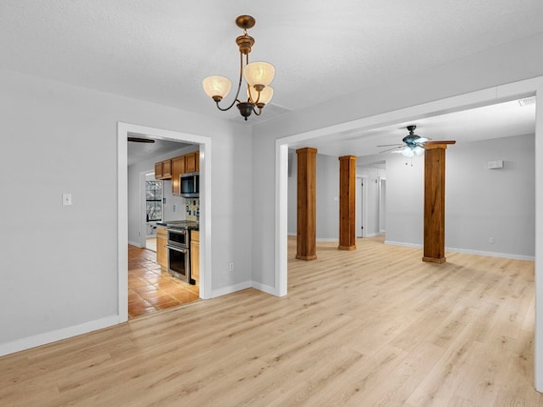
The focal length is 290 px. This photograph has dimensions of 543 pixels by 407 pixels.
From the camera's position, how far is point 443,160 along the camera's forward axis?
245 inches

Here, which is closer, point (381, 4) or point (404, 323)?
point (381, 4)

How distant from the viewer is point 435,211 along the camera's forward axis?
6241 mm

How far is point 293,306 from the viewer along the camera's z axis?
362cm

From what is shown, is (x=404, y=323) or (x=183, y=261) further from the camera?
(x=183, y=261)

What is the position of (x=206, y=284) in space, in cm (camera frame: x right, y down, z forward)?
(-88, 109, 384)

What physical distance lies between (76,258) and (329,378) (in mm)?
2568

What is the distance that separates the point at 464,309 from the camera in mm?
3590

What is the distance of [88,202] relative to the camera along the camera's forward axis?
2.87 meters

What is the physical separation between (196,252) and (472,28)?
3952 mm

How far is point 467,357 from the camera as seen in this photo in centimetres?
252

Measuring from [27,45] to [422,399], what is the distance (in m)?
3.76

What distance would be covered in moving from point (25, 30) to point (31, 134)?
1.01m

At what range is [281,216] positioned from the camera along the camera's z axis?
159 inches

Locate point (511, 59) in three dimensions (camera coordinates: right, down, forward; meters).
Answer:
(1.77, -1.07, 2.24)

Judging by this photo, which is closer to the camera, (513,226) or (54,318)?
(54,318)

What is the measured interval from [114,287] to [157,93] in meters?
2.14

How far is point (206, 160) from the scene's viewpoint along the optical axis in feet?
12.6

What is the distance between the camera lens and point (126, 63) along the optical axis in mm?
2383

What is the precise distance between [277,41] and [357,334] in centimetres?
272

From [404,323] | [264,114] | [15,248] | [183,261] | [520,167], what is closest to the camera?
[15,248]

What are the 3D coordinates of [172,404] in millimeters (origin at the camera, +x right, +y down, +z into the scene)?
(-651, 1314, 1860)

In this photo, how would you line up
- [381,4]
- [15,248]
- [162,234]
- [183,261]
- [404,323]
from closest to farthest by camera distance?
[381,4] < [15,248] < [404,323] < [183,261] < [162,234]
